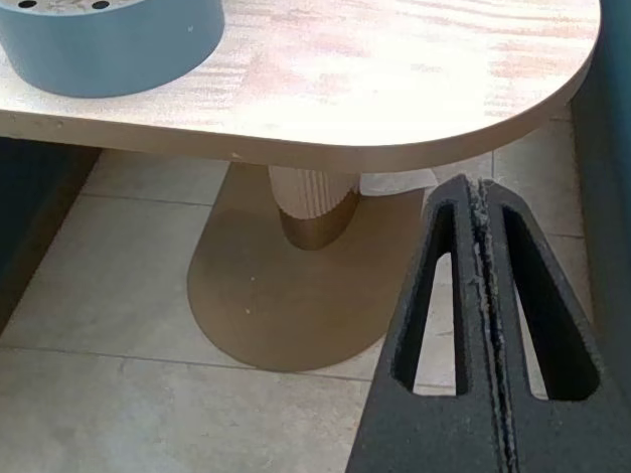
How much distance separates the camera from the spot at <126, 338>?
113.2 cm.
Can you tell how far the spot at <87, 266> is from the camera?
123.6 cm.
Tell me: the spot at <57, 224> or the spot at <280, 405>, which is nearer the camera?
The spot at <280, 405>.
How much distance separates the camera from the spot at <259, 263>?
118.6 cm.
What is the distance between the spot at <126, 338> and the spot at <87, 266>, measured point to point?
18.3 cm.
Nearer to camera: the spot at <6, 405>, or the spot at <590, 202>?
The spot at <590, 202>.
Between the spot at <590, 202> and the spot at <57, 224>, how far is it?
93.2 cm.
